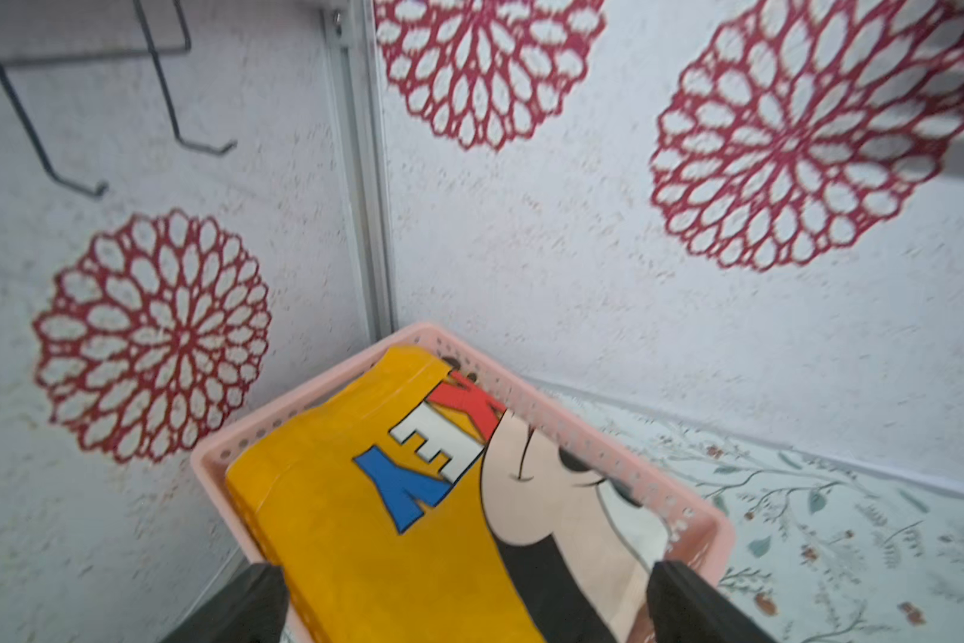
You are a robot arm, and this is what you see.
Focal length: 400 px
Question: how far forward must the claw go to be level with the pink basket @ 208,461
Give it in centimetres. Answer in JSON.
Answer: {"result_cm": 18.6}

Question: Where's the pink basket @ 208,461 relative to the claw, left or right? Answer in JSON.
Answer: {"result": "left"}

